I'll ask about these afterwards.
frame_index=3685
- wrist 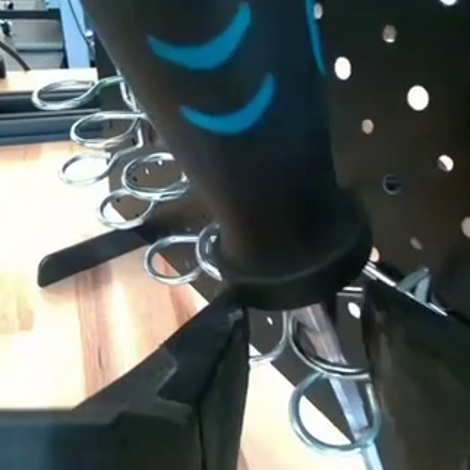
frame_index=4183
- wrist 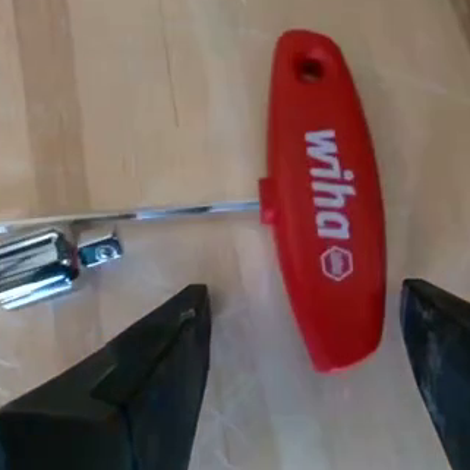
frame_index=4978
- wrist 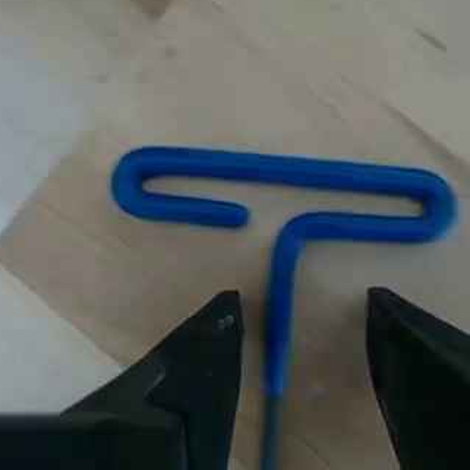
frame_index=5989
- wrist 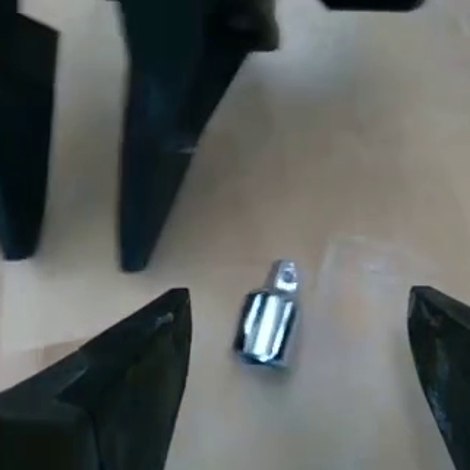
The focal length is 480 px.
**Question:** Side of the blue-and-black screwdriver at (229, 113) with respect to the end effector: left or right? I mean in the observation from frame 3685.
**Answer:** left

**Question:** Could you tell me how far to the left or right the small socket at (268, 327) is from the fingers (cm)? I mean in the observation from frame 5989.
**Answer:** 0.8 cm left

